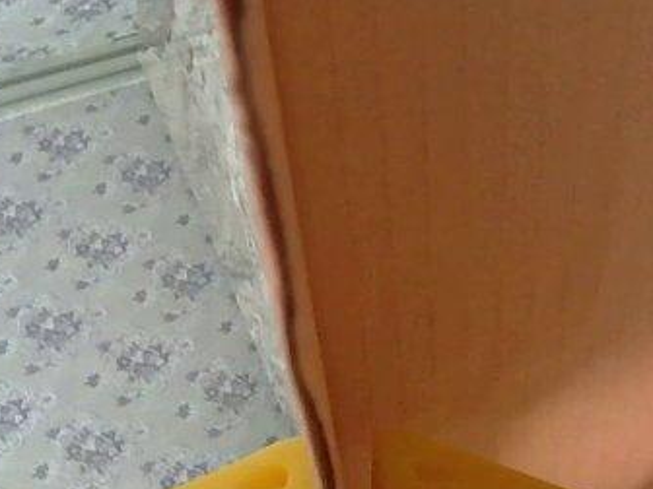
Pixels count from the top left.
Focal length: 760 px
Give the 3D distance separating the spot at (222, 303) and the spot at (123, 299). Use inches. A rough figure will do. 4 in
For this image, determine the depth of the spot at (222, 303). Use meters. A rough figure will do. 0.74 m
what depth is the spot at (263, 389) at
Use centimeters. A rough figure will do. 72 cm
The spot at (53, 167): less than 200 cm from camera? Yes
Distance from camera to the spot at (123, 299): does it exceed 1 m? No
